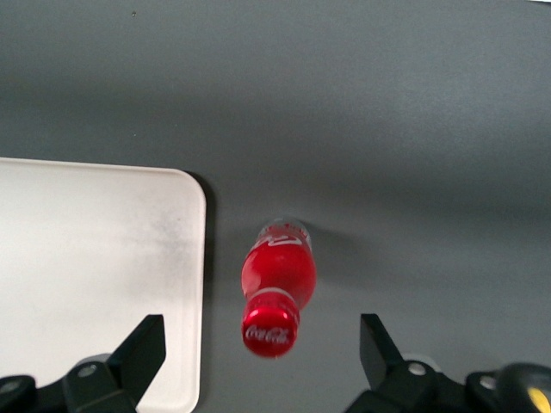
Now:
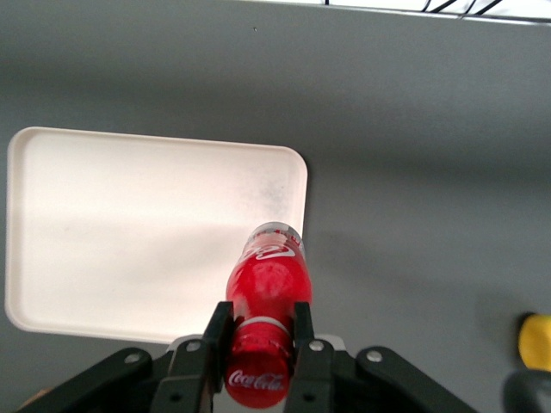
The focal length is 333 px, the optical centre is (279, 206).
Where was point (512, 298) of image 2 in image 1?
[477, 354]
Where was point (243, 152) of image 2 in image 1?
[127, 176]
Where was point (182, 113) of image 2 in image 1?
[49, 127]
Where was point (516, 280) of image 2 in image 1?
[481, 331]
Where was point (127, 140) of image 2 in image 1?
out of view
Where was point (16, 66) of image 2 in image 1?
out of view
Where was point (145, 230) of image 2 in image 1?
[14, 273]
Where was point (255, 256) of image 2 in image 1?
moved
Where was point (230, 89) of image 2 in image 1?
[106, 96]
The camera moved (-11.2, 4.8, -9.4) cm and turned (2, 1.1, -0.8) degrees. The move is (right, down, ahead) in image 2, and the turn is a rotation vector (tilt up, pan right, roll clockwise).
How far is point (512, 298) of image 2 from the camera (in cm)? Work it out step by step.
Same point in image 1: (477, 354)
Lens distortion: small
Corrected for the turn = (477, 354) rotated by (-2, -1.1, 0.8) degrees = (469, 369)
Shift in y = 369 - 298 = 71 px
Pixels from centre = 369 - 206 = 163 px
Depth = (focal length * move down - pixels from centre * move ahead) / shift = (333 * 4.8 - 163 * (-9.4)) / 71 = (1598.4 - (-1532.2)) / 71 = 3130.6 / 71 = 44.1 cm
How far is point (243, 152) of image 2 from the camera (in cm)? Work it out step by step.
Same point in image 1: (127, 176)
Lens distortion: small
Corrected for the turn = (127, 176) rotated by (-2, -1.1, 0.8) degrees = (120, 185)
Shift in x = 120 - 243 = -123 px
Pixels from centre = 120 - 279 = -159 px
Depth = (focal length * move right - pixels from centre * move ahead) / shift = (333 * (-11.2) - (-159) * (-9.4)) / (-123) = (-3729.6 - 1494.6) / (-123) = -5224.2 / (-123) = 42.5 cm
